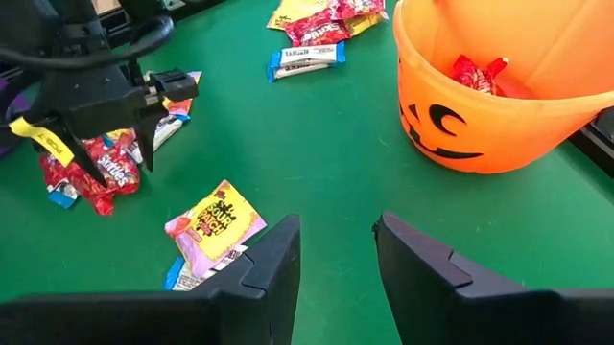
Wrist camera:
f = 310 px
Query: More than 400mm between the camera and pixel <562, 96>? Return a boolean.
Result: False
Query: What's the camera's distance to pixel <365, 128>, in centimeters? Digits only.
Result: 35.6
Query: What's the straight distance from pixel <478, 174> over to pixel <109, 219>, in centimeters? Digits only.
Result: 39.9
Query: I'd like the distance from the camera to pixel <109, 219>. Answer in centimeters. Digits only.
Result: 34.5
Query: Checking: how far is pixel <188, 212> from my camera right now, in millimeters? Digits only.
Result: 334
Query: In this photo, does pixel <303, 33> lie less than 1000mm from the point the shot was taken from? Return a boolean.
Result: True
